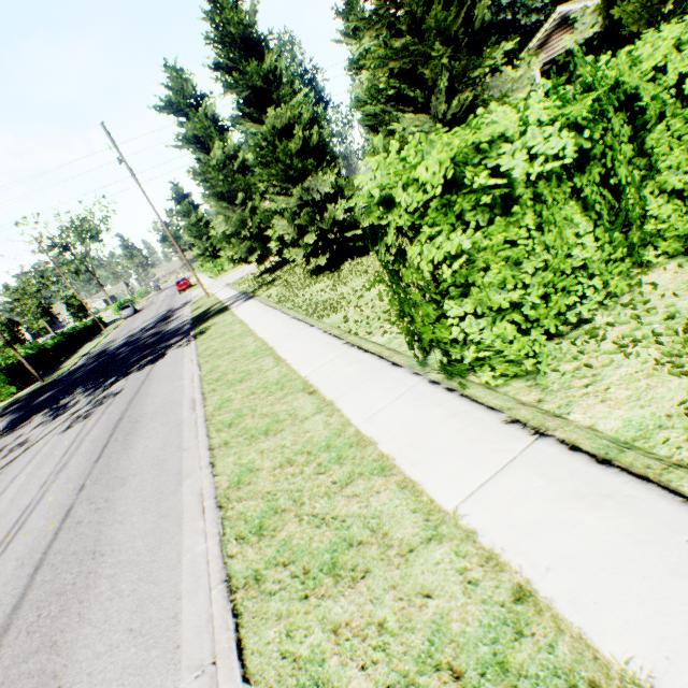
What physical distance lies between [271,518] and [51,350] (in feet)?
122

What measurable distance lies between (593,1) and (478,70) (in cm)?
1899

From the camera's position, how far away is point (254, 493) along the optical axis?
412 centimetres

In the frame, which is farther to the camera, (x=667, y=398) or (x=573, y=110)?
(x=573, y=110)

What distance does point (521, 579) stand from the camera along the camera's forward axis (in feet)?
7.43

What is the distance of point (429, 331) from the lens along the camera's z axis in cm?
387

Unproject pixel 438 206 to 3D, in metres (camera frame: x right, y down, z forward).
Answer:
(0.84, -1.23, 3.08)

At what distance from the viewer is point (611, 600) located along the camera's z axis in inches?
78.7

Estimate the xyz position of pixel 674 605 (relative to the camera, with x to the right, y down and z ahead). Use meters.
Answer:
(1.80, 1.43, 1.87)

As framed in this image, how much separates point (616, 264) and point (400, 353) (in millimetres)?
3057

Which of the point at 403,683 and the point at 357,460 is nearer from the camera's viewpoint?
the point at 403,683

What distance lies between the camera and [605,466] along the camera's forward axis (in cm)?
268

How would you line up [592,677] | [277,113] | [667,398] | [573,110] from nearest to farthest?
[592,677] < [667,398] < [573,110] < [277,113]

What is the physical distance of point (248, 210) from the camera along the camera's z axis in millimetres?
20906

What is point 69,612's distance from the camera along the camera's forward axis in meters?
3.87

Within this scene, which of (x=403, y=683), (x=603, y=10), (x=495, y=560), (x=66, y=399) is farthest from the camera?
(x=66, y=399)

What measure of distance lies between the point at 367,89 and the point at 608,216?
21.4 meters

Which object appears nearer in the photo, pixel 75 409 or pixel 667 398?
pixel 667 398

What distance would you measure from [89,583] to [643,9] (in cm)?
1658

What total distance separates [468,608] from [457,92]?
11612mm

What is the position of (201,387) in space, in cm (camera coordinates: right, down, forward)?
(-346, 106, 837)

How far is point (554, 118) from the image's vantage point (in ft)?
11.0

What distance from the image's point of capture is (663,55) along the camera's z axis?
12.5ft
